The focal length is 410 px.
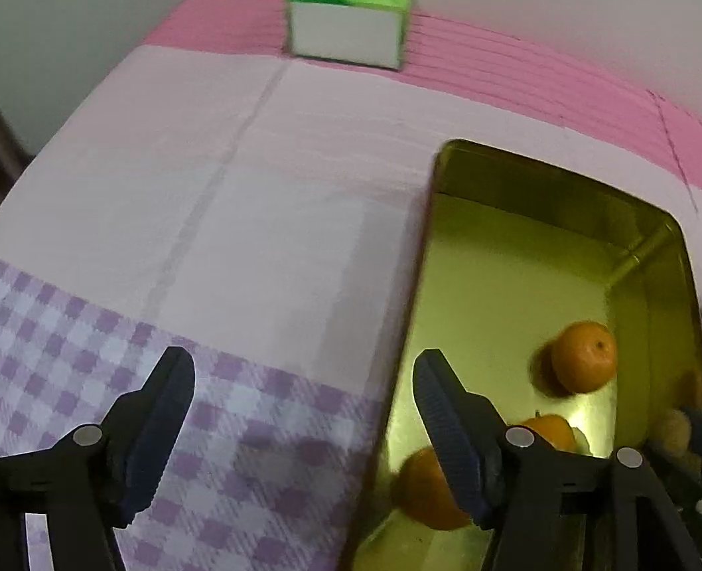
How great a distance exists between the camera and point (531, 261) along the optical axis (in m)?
0.23

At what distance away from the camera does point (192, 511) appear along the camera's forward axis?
0.16m

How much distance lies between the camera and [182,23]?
334 mm

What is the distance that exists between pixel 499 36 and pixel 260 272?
35.8cm

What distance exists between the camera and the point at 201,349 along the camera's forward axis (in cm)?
19.1

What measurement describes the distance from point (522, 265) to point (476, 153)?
0.07 meters

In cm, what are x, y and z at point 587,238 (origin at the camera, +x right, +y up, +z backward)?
(16.3, 2.8, -24.5)

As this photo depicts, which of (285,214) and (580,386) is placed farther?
(285,214)

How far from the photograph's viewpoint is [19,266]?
200mm

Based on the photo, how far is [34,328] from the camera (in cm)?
18.5

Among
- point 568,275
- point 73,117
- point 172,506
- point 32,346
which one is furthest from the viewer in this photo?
point 73,117

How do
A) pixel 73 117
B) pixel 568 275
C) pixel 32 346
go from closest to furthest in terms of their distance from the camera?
pixel 32 346 < pixel 568 275 < pixel 73 117

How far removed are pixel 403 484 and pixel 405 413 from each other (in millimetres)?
35

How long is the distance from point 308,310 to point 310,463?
76 mm

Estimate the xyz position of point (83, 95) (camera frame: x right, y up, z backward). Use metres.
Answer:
(-0.478, 0.339, -0.563)

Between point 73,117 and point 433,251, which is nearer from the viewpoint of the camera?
point 433,251

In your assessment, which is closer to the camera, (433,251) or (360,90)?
(433,251)

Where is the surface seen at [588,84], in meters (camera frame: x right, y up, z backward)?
(0.256, 0.198, -0.335)

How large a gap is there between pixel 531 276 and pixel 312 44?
0.811 feet

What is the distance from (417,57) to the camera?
0.32 m

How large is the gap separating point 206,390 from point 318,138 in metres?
0.18

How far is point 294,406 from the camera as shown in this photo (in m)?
0.18

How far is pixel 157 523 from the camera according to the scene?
15.2 cm
